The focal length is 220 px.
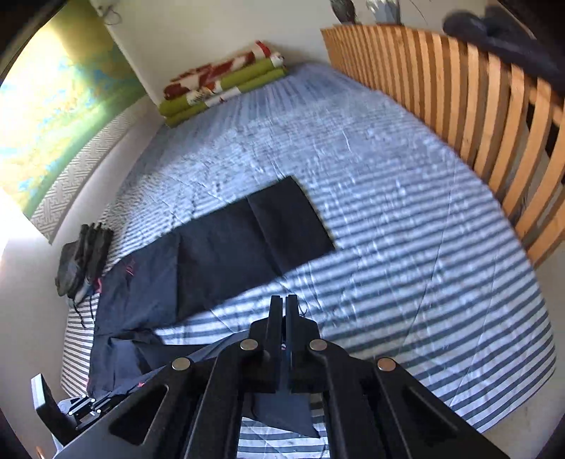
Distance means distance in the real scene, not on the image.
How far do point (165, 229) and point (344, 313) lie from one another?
18.98 inches

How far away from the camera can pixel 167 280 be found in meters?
0.408

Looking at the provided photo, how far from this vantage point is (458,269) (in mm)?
235

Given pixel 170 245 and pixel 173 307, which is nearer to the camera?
pixel 173 307

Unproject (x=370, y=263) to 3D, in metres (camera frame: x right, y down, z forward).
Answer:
(0.126, 0.024, 0.300)

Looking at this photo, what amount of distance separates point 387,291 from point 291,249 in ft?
0.540

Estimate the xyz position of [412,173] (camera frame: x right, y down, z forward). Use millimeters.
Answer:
(247, -140, 353)

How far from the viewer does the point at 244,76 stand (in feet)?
3.390

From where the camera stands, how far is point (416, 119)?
17.23 inches

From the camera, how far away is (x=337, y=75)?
832mm

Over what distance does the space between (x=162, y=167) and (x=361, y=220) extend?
33.88 inches

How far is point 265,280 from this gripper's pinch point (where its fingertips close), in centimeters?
21.5

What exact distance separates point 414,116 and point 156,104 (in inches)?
76.21

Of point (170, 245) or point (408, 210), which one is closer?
point (408, 210)

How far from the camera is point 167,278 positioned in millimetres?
412

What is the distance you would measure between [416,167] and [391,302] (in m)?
0.278

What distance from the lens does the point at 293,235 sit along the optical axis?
370 mm

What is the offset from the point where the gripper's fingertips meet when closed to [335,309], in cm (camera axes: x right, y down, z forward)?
(6.9, 4.7, 15.2)

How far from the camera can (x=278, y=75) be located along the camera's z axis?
104.9cm

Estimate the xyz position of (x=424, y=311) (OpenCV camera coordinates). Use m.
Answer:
(0.181, 0.082, 0.231)

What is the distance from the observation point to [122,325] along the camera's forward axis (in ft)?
1.266

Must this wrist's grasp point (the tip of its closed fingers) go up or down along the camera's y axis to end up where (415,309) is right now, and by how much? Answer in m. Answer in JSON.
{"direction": "down", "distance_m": 0.044}

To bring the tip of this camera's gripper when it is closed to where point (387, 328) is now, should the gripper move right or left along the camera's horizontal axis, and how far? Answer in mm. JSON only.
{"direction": "right", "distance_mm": 130}

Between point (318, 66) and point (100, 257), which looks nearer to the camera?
point (100, 257)

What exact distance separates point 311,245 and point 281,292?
0.089 m

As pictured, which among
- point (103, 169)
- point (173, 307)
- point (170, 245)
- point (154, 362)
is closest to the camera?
point (154, 362)

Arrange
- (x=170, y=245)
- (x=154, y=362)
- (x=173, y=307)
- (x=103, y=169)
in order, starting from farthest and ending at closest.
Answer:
1. (x=103, y=169)
2. (x=170, y=245)
3. (x=173, y=307)
4. (x=154, y=362)
